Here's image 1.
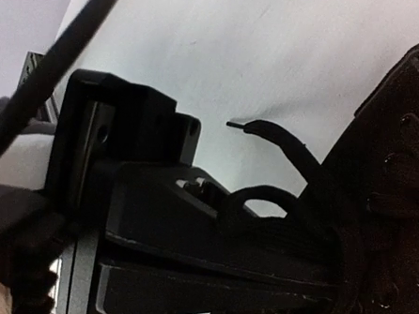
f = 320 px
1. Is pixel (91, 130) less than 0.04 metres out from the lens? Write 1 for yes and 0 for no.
0
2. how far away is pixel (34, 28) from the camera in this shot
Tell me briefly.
Estimated at 0.482 metres.
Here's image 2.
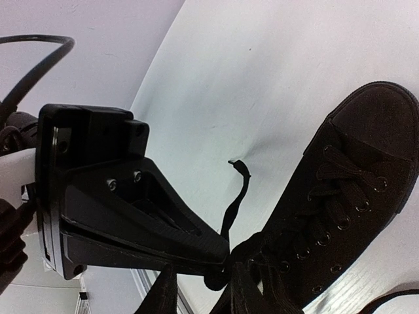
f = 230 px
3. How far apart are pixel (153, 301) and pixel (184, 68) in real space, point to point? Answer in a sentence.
It comes to 0.402 metres.
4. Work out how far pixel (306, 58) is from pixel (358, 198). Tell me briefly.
About 0.163 metres.
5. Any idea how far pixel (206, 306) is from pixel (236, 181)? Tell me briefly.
Estimated: 0.164 metres.
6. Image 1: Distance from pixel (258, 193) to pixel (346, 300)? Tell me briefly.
Looks like 0.052 metres.
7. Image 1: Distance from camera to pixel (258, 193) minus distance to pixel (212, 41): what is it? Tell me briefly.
Something like -0.103 metres.
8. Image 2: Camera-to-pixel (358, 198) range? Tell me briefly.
Close to 0.113 metres.
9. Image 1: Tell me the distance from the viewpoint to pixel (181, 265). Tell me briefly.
Around 0.092 metres.
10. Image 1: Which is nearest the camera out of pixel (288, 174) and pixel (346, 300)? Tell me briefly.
Pixel (346, 300), by the look of it.
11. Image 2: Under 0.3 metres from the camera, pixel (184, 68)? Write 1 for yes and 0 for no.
0
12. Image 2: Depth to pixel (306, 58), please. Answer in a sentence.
It's about 0.209 metres away.
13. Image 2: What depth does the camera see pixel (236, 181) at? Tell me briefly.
Around 0.254 metres.
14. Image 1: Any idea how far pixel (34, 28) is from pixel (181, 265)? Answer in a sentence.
My estimate is 0.555 metres.
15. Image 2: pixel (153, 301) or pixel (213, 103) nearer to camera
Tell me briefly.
pixel (153, 301)
